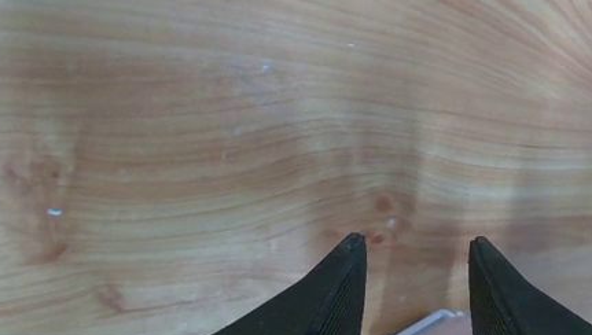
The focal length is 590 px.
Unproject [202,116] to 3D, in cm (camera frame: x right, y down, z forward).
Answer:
(-2.2, -1.3, 15.5)

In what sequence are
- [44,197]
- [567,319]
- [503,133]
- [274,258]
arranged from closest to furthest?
[567,319] < [44,197] < [274,258] < [503,133]

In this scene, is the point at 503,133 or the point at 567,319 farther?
the point at 503,133

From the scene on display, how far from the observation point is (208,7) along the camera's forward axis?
14.9 cm

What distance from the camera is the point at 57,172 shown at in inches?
5.75

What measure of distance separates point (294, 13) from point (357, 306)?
0.258ft

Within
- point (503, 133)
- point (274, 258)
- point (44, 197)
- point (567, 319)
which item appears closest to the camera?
point (567, 319)

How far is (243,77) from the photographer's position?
156mm

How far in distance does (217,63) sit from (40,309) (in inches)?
2.80

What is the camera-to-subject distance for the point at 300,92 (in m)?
0.163

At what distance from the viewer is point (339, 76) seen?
167 millimetres

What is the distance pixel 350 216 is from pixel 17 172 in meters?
0.086

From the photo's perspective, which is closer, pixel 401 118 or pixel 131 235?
pixel 131 235

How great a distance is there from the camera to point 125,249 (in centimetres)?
15.6

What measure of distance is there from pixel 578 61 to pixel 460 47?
0.055 m

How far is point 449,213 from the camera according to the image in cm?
19.4

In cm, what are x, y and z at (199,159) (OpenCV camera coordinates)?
(-2.3, -0.2, 15.8)

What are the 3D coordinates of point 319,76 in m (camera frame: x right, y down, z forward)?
(0.007, -0.025, 0.164)

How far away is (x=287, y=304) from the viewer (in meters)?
0.098

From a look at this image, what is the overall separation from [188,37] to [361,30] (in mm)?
47

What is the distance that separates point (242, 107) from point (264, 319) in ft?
0.252

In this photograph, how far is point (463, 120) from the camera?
187 mm

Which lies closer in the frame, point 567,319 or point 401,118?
point 567,319
